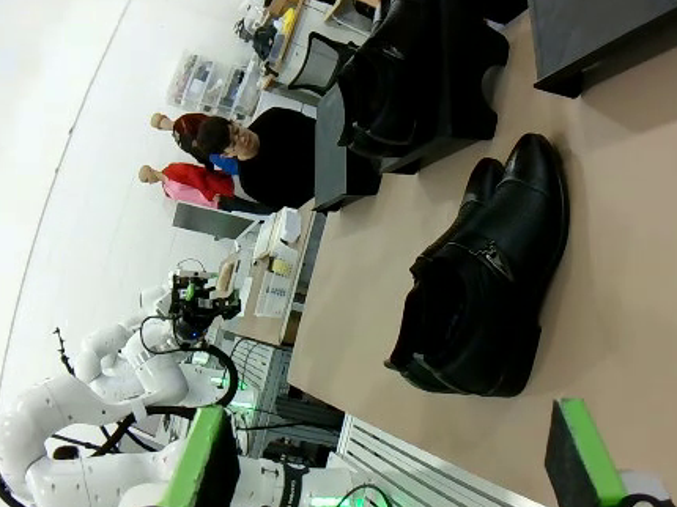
Checking: how far is the spot at (621, 410) from my camera right now (m)?
Answer: 0.38
distance from the spot at (62, 57) to the spot at (133, 99) (m)?
Answer: 0.83
how far apart the spot at (594, 499) and the spot at (137, 84)
Give it in m.
Answer: 5.64
Estimate the distance from the camera to the spot at (137, 84). Give it in m.
Answer: 5.10
Find the distance between the spot at (62, 57) and the camera. Give it in m.
Answer: 4.74
